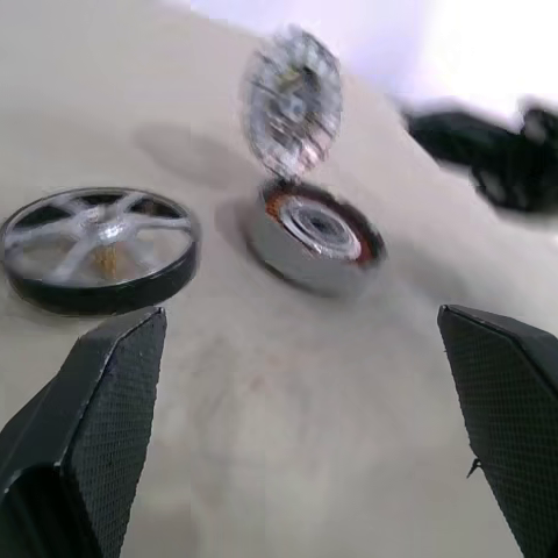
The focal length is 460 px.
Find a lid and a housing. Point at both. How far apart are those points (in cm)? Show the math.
Lid: pixel (293, 99), depth ≈ 29.1 cm
Housing: pixel (315, 233), depth ≈ 27.6 cm
Gap in the image plane ≈ 8.8 cm
Depth gap = 29.1 − 27.6 = 1.5 cm
Distance = √(gap in the image plane² + depth gap²) = √(8.8² + 1.5²) = 8.9 cm
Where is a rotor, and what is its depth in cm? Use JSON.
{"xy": [100, 248], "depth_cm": 19.3}
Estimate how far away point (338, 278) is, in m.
0.271
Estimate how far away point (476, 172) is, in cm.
26.0
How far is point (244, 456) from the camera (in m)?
0.171
